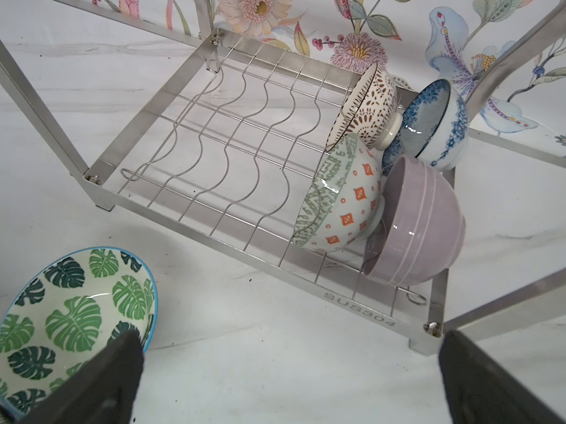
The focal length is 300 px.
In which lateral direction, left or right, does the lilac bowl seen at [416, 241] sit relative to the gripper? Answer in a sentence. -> The side of the gripper that the lilac bowl is on is the right.
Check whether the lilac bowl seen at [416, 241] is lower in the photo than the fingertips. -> No.
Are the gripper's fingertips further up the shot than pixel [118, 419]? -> Yes.
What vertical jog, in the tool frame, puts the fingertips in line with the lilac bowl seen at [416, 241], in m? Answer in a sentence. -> The up/down move of the end effector in its own frame that lines it up with the lilac bowl seen at [416, 241] is 0.061 meters down.
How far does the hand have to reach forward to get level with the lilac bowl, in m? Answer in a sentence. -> In the gripper's forward direction, the gap from the tips to the lilac bowl measures 0.124 meters.
